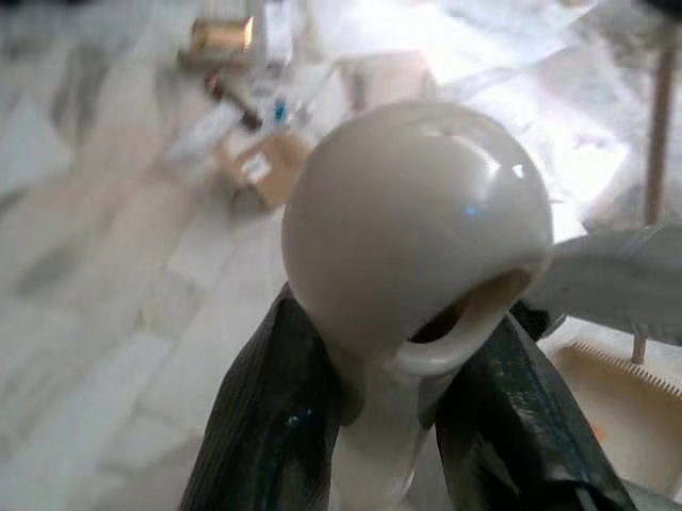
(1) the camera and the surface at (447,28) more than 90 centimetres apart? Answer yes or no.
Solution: yes
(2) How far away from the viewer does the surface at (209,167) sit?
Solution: 97 centimetres
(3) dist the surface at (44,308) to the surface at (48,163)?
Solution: 32 centimetres
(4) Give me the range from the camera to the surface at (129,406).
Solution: 84 centimetres
